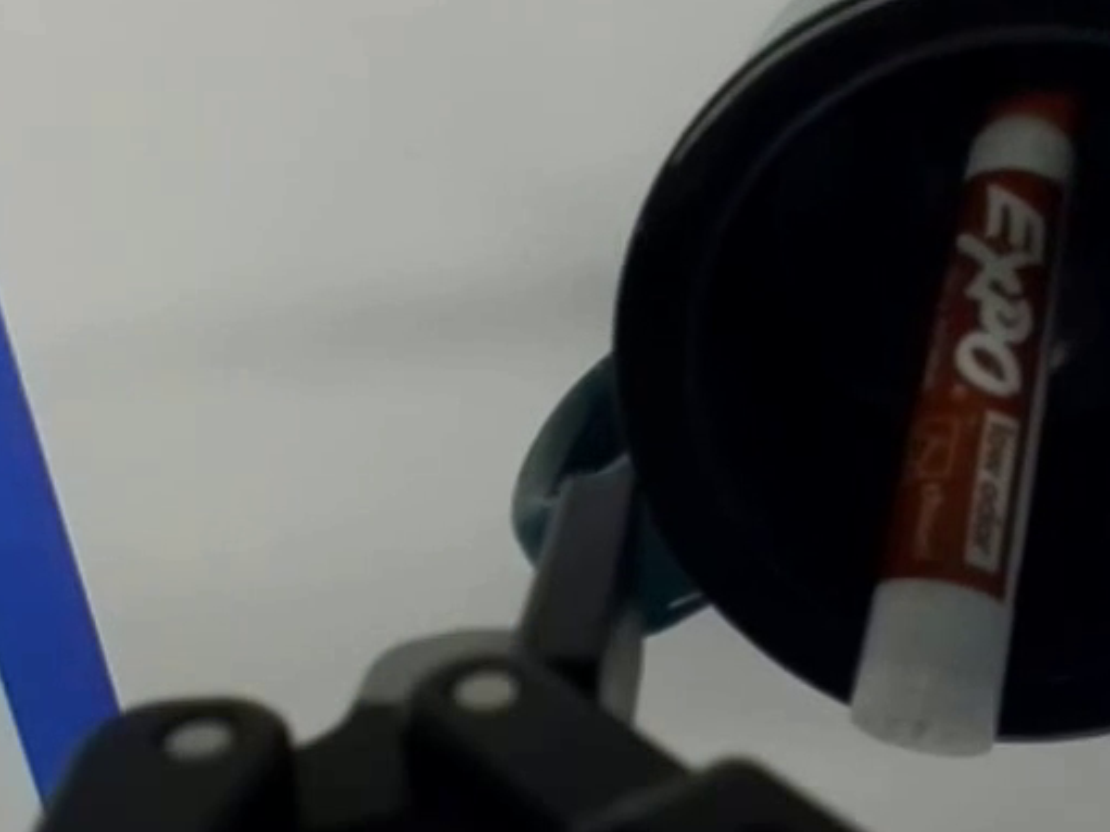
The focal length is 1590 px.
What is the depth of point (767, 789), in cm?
9.7
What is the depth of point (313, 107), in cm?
28.2
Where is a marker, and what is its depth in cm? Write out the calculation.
Pixel: (980, 416)
Endpoints: (913, 413), (1038, 431)
Size in the image = √((1038 - 913)² + (431 - 413)²) = 126 px
Physical size ≈ 1.6 cm
Distance = focal length × physical size / size in the image = 1590 × 1.6 / 126 = 20.2 cm
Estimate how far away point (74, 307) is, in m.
0.299
